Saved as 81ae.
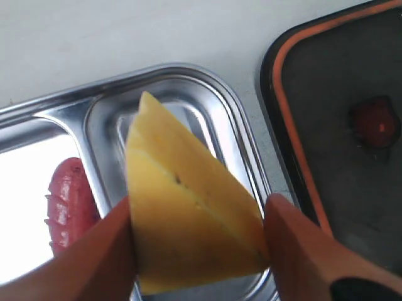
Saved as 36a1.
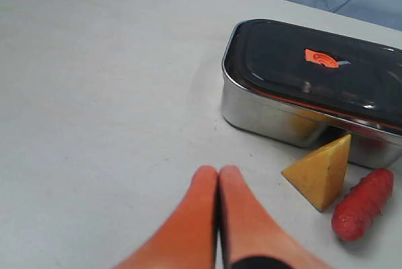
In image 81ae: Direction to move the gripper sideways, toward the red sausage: left.
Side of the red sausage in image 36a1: right.
